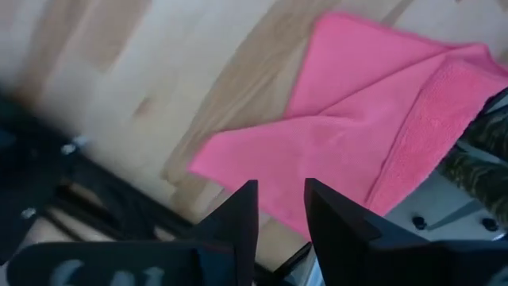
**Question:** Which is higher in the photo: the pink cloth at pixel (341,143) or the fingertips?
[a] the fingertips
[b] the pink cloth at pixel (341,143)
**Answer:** b

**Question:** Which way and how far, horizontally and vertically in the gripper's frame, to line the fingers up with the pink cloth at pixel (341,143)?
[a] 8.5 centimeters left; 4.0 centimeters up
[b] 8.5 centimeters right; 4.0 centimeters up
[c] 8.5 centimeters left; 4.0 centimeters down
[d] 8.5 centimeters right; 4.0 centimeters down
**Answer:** d

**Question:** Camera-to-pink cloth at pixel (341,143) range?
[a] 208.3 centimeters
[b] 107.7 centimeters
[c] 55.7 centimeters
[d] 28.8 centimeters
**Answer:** d

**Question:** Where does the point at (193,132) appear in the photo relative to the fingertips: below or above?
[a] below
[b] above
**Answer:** b

